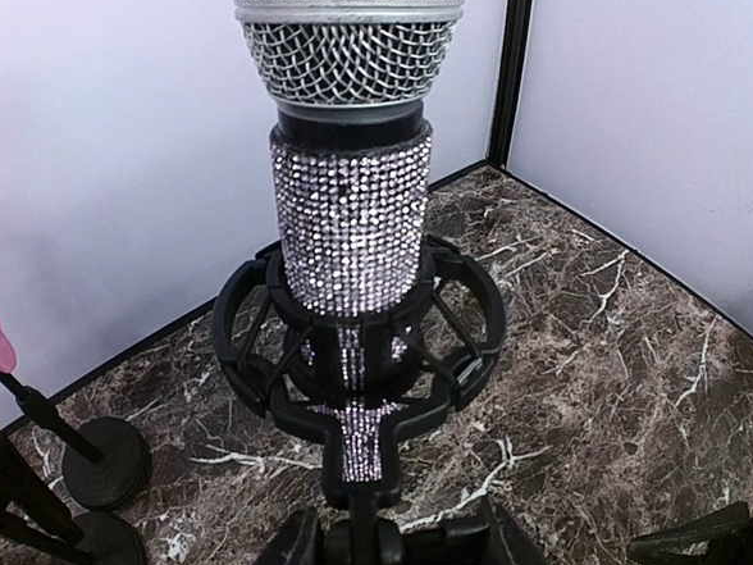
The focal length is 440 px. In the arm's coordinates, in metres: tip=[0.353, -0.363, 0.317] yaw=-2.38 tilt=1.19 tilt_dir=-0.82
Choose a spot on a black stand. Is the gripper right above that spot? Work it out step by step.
Black stand: pixel (108, 459)
Going straight down, the gripper lands at: (399, 526)
Error right in the image ~ -0.290 m
Error up in the image ~ 0.109 m
Image right, in the arm's axes = (cos(yaw), sin(yaw)) = (cos(-2.38), sin(-2.38)) = (-0.724, -0.690)
Image up, in the arm's axes = (-sin(yaw), cos(yaw)) = (0.690, -0.724)
Move = error right * image right + error up * image up = -0.290 * (-0.724, -0.690) + 0.109 * (0.690, -0.724) = (0.285, 0.121) m
Target = tip + move = (0.353, -0.363) + (0.285, 0.121) = (0.638, -0.242) m
Distance to move = sqrt(0.285**2 + 0.121**2) = 0.310 m
Lined up (within 0.02 m)? 0.310 >= 0.02, so no
